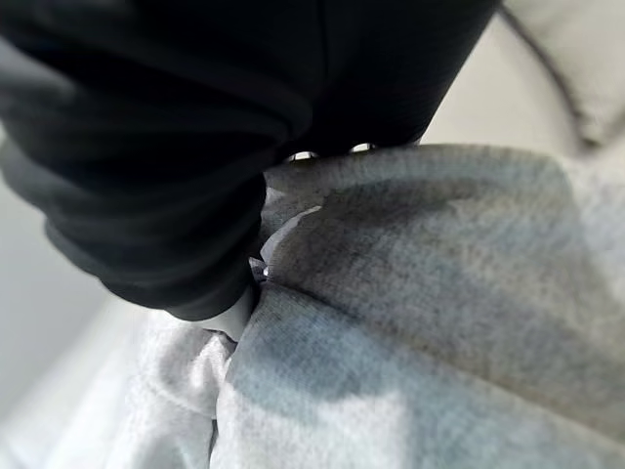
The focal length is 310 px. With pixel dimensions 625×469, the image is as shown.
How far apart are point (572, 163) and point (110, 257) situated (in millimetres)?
133

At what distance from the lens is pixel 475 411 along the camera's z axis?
86 millimetres

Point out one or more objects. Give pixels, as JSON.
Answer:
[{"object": "cloth", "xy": [440, 292]}]

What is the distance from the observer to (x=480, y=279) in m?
0.100

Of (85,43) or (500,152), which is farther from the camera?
(500,152)

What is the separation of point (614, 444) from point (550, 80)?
0.513m

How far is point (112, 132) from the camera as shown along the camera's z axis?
1.68 inches

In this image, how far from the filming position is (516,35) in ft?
1.368

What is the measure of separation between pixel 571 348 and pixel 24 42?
0.132m

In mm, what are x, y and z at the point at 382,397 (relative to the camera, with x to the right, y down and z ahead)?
(25, 44, 93)

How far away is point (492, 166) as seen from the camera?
3.84 inches

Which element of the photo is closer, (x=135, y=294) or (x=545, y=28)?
(x=135, y=294)

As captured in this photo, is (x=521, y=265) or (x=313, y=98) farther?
(x=521, y=265)

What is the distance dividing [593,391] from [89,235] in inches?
4.96

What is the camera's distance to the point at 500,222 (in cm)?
10.1

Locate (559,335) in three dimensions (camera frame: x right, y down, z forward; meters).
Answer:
(0.076, 0.025, 0.089)

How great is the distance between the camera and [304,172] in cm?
9.4

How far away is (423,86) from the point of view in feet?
0.225
